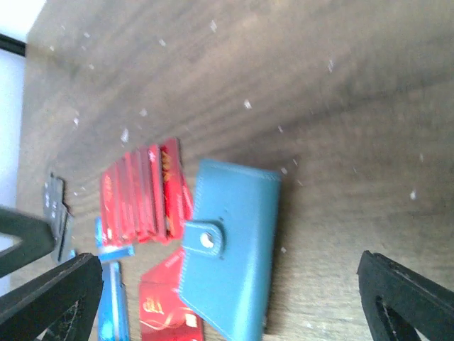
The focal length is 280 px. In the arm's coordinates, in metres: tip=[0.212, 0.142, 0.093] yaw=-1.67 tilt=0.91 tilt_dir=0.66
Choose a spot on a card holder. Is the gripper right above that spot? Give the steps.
Card holder: pixel (229, 234)
Spot straight below the gripper: (326, 251)
Error right in the image ≈ -0.052 m
Error up in the image ≈ 0.008 m
Image right, in the arm's axes = (cos(yaw), sin(yaw)) = (cos(-1.67), sin(-1.67)) = (-0.099, -0.995)
Image up, in the arm's axes = (-sin(yaw), cos(yaw)) = (0.995, -0.099)
Move = error right × image right + error up × image up = -0.052 × (-0.099, -0.995) + 0.008 × (0.995, -0.099) = (0.013, 0.051) m
Target = tip + move = (0.212, 0.142) + (0.013, 0.051) = (0.225, 0.193) m
Length of the move = √(0.013² + 0.051²) = 0.053 m
Lined up (within 0.02 m)? 0.053 ≥ 0.02, so no
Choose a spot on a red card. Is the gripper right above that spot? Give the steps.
Red card: pixel (172, 172)
Spot straight below the gripper: (326, 251)
Error right in the image ≈ -0.135 m
Error up in the image ≈ 0.059 m
Image right, in the arm's axes = (cos(yaw), sin(yaw)) = (cos(-1.67), sin(-1.67)) = (-0.099, -0.995)
Image up, in the arm's axes = (-sin(yaw), cos(yaw)) = (0.995, -0.099)
Move = error right × image right + error up × image up = -0.135 × (-0.099, -0.995) + 0.059 × (0.995, -0.099) = (0.072, 0.128) m
Target = tip + move = (0.212, 0.142) + (0.072, 0.128) = (0.284, 0.270) m
Length of the move = √(0.072² + 0.128²) = 0.147 m
Lined up (within 0.02 m)? 0.147 ≥ 0.02, so no
